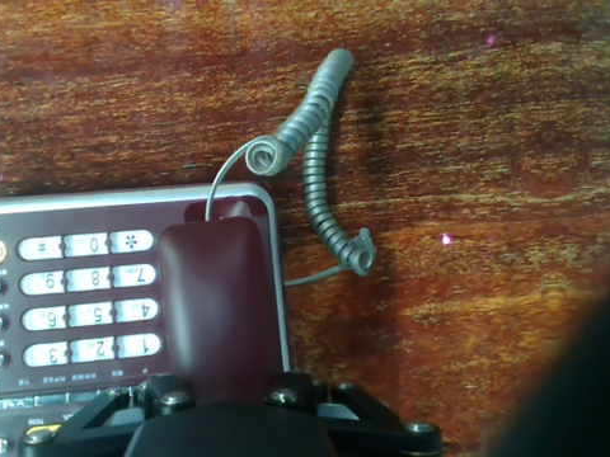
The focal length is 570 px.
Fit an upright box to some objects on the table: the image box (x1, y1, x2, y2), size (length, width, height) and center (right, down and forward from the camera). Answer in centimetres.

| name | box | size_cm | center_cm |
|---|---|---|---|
| gray coiled cord | [206, 50, 376, 286] | [12.4, 9.0, 6.7] | [-0.9, -3.0, 30.3] |

